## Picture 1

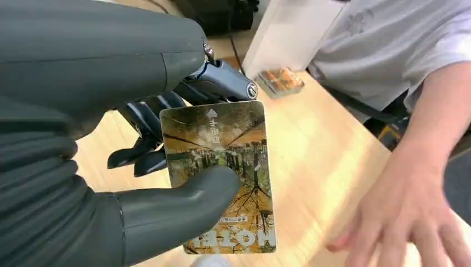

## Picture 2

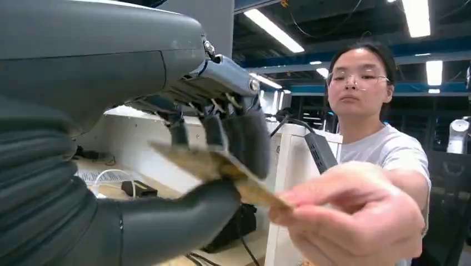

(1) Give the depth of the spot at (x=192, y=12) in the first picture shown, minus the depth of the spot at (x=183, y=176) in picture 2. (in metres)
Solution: -0.291 m
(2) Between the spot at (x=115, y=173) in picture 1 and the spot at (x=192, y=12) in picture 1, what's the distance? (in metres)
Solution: 0.305 m
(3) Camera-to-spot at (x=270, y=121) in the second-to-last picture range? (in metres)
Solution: 0.354 m
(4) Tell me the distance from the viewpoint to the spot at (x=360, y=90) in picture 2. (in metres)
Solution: 0.603 m
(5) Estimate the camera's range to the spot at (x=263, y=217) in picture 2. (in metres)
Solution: 0.501 m
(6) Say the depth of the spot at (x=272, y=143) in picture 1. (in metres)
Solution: 0.329 m
